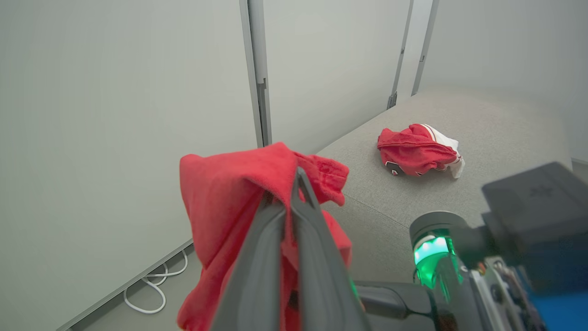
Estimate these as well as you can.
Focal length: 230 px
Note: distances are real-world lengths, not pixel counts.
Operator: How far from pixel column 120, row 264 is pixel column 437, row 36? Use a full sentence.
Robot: The direct distance between pixel column 437, row 36 and pixel column 120, row 264 works out to 66 inches.
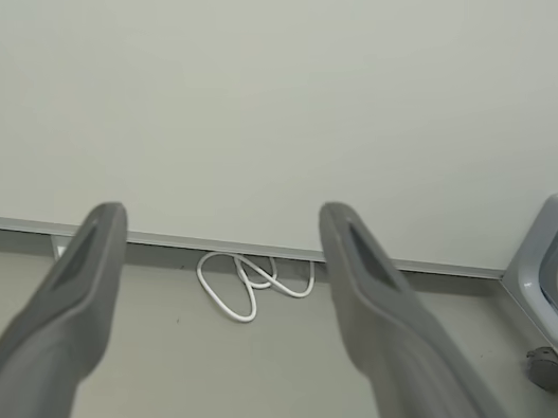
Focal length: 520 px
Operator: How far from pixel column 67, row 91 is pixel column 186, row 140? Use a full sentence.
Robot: The direct distance between pixel column 186, row 140 and pixel column 67, row 91 works out to 7 inches.
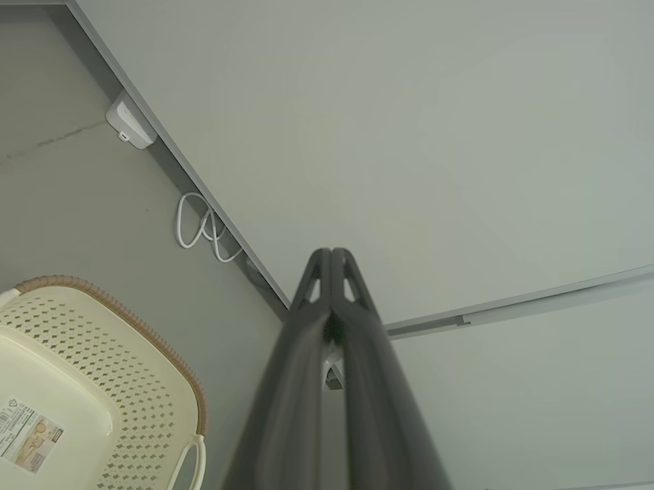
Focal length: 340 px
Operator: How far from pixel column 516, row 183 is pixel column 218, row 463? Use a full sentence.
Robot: The direct distance between pixel column 218, row 463 and pixel column 516, row 183 works out to 31 inches.
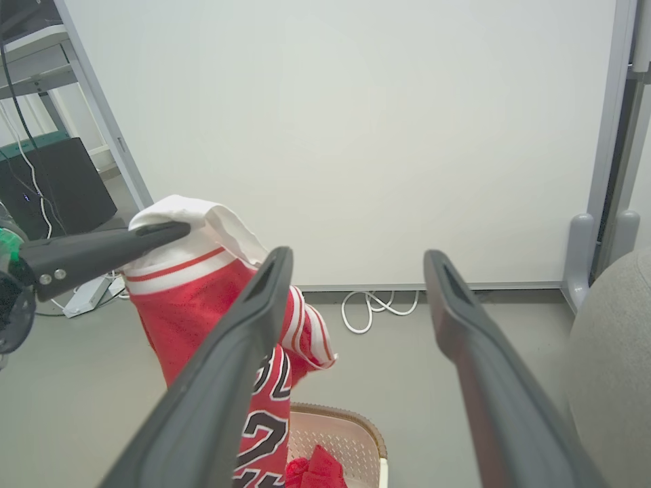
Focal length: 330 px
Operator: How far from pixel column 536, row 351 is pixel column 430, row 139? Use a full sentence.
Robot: The direct distance between pixel column 430, row 139 and pixel column 536, row 351 works out to 19 inches.
